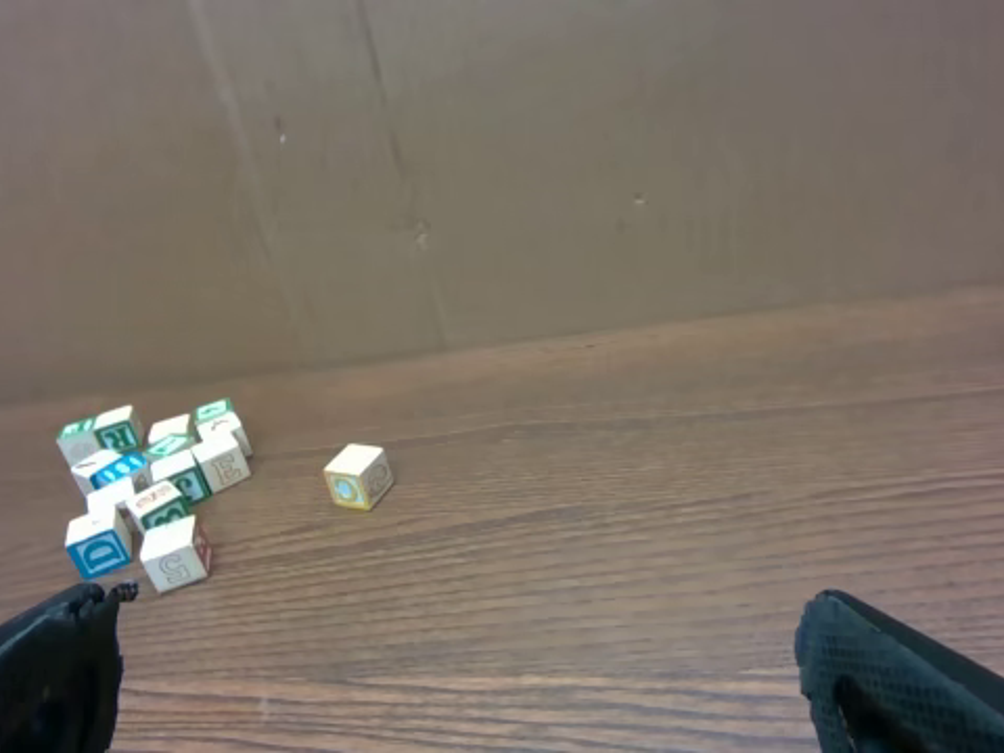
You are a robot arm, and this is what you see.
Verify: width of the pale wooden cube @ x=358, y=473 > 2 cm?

Yep

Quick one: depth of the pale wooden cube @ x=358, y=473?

43.3 cm

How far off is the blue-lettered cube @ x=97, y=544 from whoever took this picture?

43.0 cm

